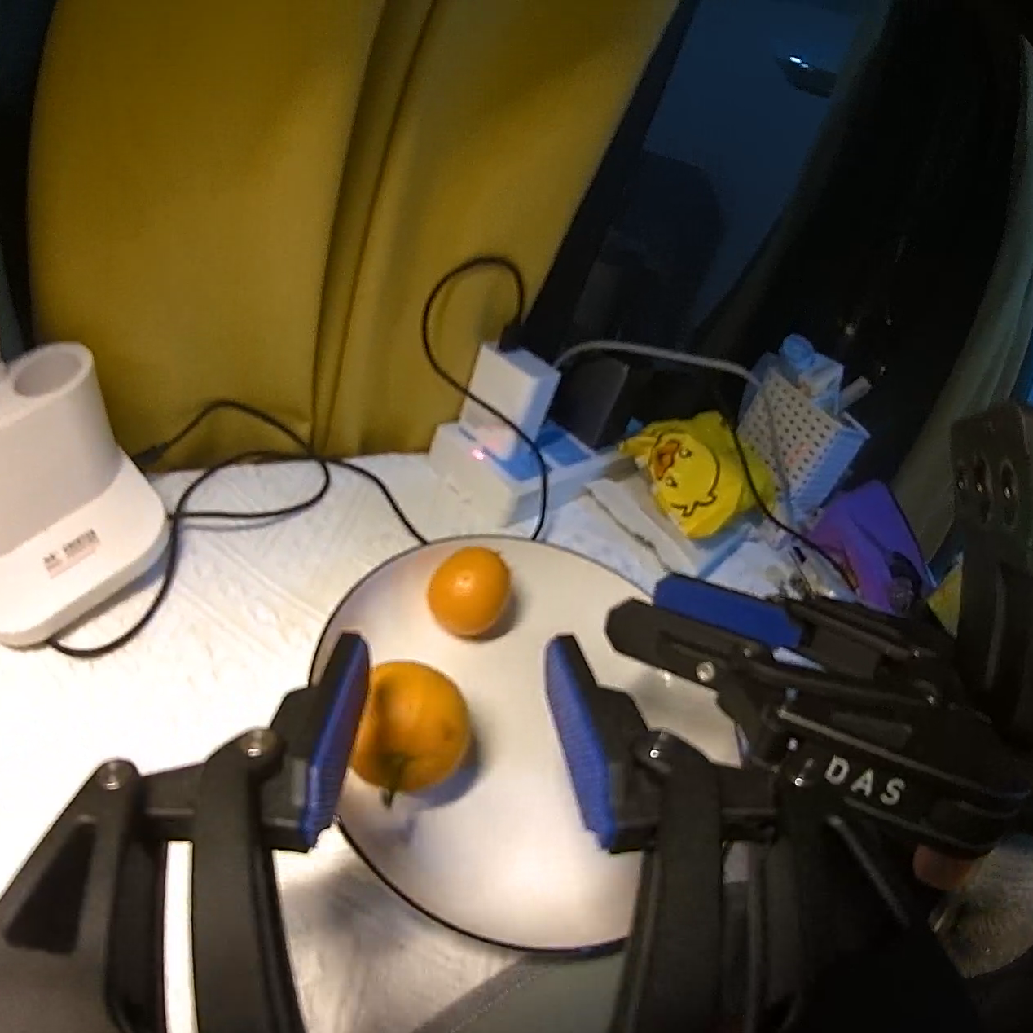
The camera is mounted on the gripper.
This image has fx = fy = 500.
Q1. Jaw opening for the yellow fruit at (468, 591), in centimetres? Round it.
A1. 4

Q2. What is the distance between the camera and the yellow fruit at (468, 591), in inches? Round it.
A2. 8

